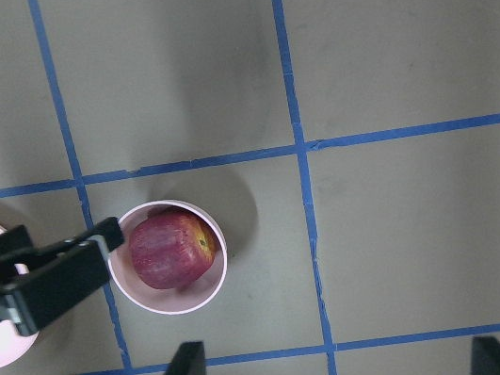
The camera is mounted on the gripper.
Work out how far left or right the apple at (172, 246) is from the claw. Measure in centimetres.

14.0 centimetres to the left

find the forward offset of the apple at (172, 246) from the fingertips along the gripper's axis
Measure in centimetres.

25.9 centimetres

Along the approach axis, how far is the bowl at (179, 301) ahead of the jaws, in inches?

11.6 inches

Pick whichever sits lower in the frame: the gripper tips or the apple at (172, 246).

the gripper tips

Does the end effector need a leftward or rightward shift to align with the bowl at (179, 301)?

left

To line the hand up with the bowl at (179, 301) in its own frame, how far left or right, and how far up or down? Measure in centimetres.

14.6 centimetres to the left; 8.9 centimetres down

